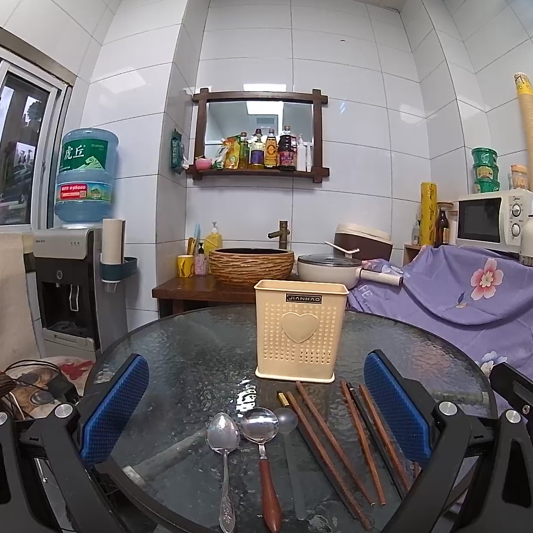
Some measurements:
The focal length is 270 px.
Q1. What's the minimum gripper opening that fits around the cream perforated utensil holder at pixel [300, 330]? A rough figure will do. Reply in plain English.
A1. Width-wise, the cream perforated utensil holder at pixel [300, 330] comes in at 13 cm.

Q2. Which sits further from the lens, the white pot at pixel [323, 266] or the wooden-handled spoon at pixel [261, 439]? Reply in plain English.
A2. For the wooden-handled spoon at pixel [261, 439] versus the white pot at pixel [323, 266], the deeper object is the white pot.

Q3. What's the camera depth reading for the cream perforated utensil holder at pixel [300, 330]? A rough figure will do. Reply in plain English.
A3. From the viewpoint of this photo, the cream perforated utensil holder at pixel [300, 330] is 40 cm away.

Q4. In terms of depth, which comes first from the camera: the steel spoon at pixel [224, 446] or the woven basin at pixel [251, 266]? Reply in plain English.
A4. Out of the steel spoon at pixel [224, 446] and the woven basin at pixel [251, 266], closest to the camera is the steel spoon.

